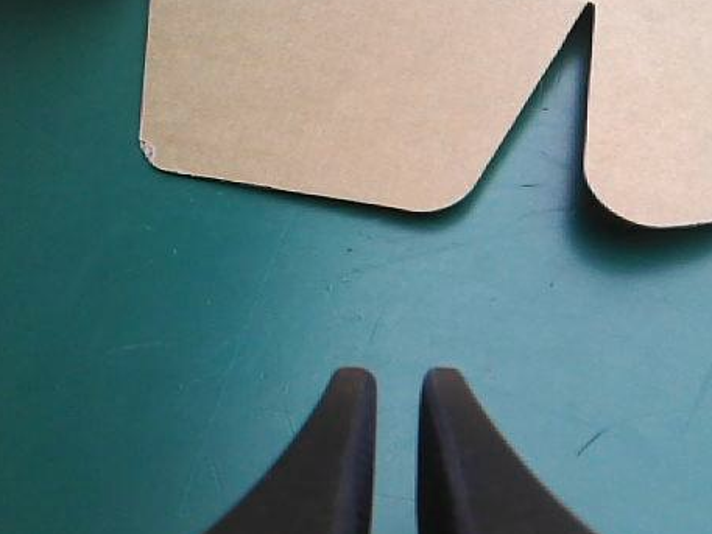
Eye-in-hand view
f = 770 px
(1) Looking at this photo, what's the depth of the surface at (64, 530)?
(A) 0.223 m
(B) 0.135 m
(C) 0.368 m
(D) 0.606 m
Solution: A
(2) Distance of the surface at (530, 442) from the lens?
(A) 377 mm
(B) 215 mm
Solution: B
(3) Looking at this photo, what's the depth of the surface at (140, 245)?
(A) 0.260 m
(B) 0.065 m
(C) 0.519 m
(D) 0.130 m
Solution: A
